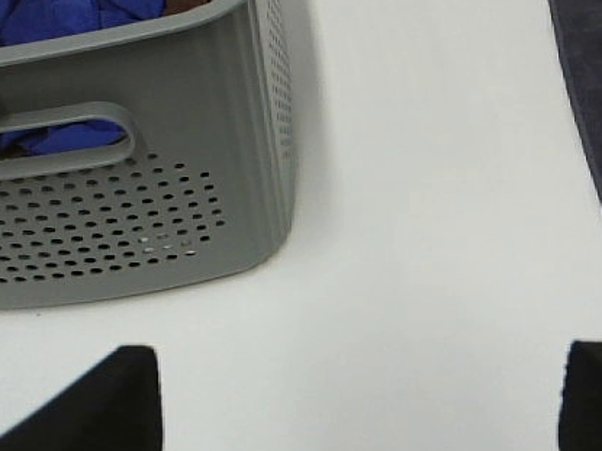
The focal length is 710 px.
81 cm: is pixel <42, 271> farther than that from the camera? Nope
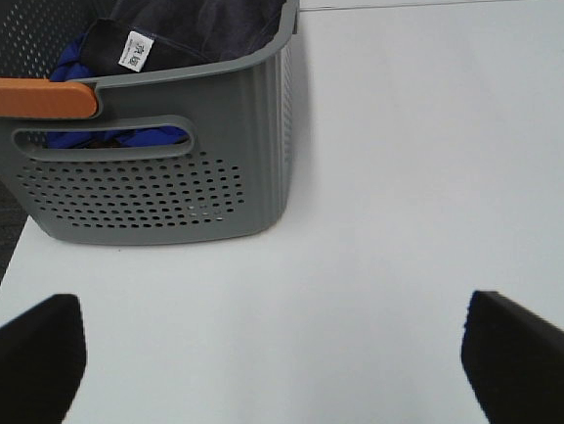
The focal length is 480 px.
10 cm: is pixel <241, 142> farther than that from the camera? Yep
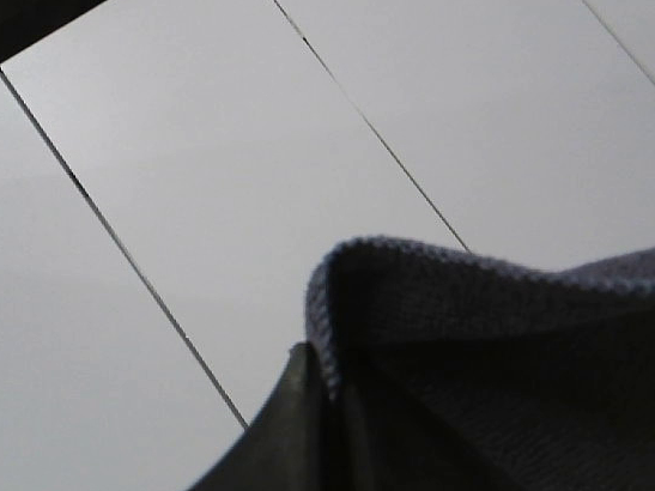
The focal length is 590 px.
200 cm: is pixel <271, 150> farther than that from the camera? Nope
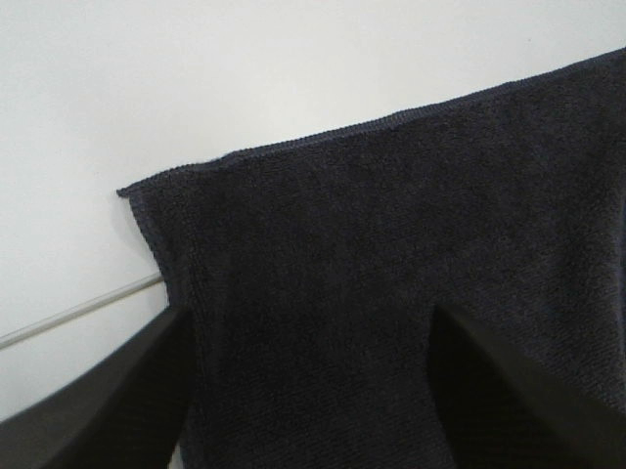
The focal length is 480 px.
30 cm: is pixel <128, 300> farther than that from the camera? Nope
